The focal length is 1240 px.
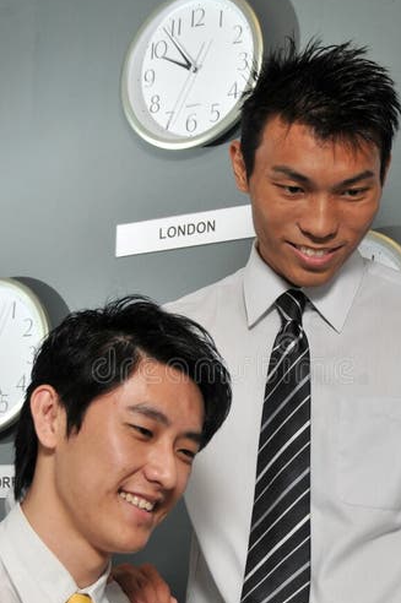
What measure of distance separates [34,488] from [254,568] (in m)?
0.57

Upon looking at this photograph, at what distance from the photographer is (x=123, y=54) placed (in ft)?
10.9

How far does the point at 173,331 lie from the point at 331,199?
503 mm

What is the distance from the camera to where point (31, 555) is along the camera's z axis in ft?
5.35

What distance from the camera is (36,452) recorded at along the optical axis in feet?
5.89

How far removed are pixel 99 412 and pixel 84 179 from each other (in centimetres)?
169

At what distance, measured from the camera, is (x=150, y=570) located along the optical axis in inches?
75.7

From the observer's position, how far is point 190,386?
5.75 feet

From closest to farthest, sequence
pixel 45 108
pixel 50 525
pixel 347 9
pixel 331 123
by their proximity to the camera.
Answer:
pixel 50 525 < pixel 331 123 < pixel 347 9 < pixel 45 108

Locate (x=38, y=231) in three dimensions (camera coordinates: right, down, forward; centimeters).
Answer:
(-44, -19, 339)

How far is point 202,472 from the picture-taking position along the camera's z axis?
2.32 m

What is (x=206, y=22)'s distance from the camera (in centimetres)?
311

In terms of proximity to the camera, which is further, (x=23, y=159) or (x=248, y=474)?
(x=23, y=159)

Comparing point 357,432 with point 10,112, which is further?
point 10,112

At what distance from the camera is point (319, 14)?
2970mm

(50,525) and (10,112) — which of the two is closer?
(50,525)

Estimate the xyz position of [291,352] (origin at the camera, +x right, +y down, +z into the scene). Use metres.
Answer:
(0.17, 0.09, 2.30)

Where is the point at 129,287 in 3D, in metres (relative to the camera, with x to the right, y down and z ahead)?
(-0.18, -0.04, 3.16)

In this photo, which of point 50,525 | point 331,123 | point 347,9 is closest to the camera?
point 50,525

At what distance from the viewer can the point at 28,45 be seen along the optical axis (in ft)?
11.6

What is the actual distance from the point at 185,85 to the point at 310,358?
106cm

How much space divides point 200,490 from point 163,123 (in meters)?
1.16

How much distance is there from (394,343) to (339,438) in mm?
201
